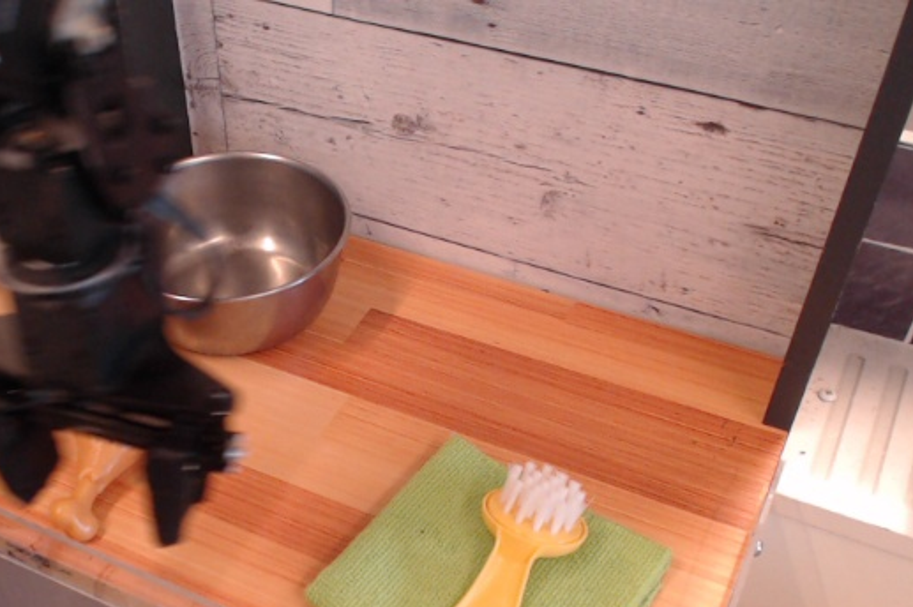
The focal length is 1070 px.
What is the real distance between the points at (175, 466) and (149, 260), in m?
0.065
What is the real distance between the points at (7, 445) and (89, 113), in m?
0.138
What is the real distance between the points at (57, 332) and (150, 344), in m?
0.036
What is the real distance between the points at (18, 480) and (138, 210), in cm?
12.1
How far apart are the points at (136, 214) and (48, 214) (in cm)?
2.6
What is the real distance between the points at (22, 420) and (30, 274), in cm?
8.3
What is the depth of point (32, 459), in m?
0.378
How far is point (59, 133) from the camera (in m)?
0.284
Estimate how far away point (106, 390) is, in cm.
32.9
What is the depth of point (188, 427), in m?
0.335
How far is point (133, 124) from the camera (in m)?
0.285
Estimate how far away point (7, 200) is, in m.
0.286
